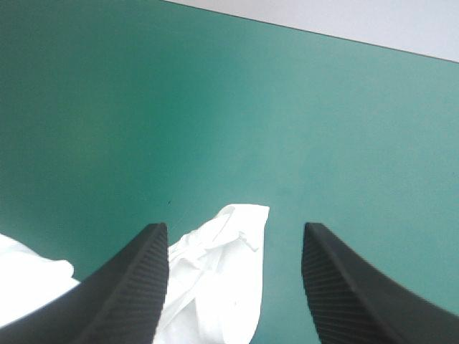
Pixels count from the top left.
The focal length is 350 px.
[request] Find the gripper displacement, left-right and up-down in the camera view, that aligns it with the T-shirt at (x=223, y=286). Measure in m.
[reply] left: 0.006, down: 0.144
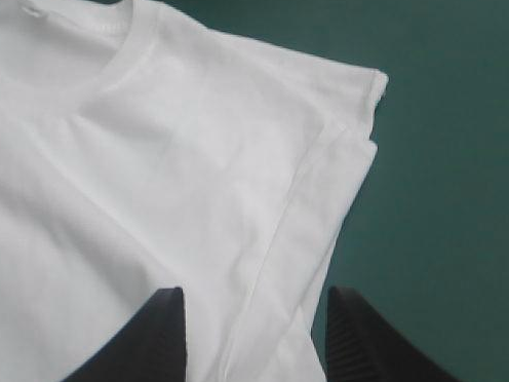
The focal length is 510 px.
[request] Find the gripper displacement, left-right and up-down in the camera view, that aligns it with the blurred neck tag at (x=31, y=10). Measure in m.
[reply] left: 0.175, up: 0.063
